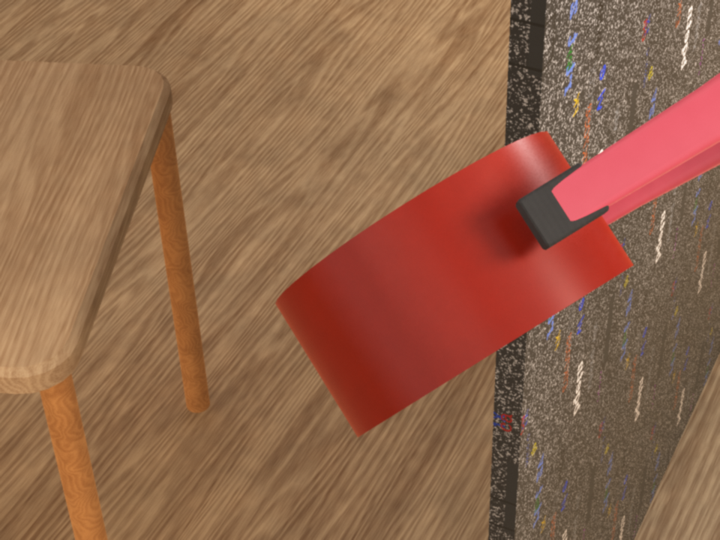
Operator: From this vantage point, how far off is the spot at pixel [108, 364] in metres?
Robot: 1.85 meters
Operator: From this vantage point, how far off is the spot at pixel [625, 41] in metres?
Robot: 0.98 meters
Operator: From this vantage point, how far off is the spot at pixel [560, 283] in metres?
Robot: 0.42 meters
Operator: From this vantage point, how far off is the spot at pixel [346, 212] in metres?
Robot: 2.06 meters
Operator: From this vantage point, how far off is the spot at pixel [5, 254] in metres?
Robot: 1.30 meters
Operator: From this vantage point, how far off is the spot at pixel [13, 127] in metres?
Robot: 1.44 meters
